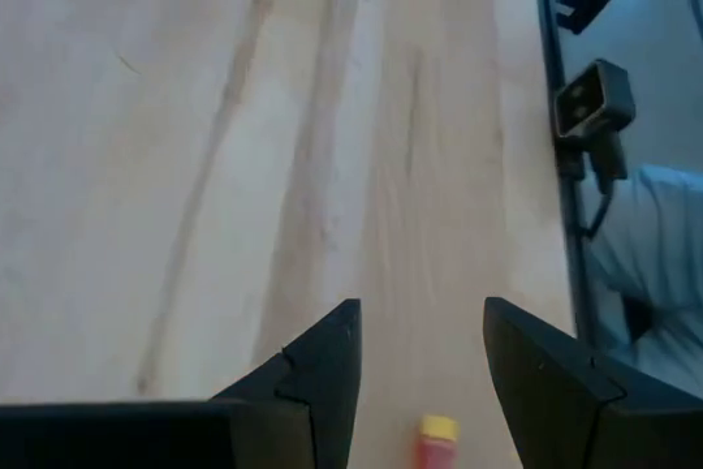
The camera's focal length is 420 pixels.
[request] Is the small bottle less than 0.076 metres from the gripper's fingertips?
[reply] no
